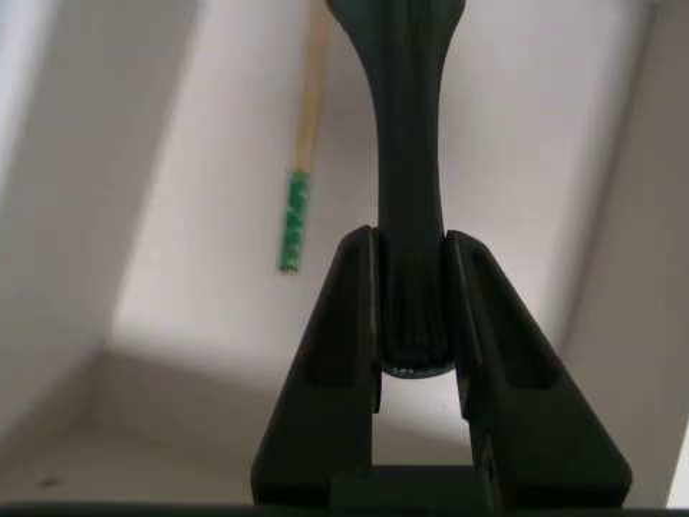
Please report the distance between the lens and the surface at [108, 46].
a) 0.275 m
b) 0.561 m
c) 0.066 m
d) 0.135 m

a

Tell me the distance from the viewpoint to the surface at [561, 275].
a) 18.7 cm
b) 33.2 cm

b

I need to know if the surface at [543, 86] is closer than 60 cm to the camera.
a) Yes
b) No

a

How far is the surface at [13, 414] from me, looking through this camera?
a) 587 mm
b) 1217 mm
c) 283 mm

c

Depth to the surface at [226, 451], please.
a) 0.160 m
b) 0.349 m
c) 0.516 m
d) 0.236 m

b

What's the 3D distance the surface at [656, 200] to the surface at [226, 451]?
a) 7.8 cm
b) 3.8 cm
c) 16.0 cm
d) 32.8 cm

d

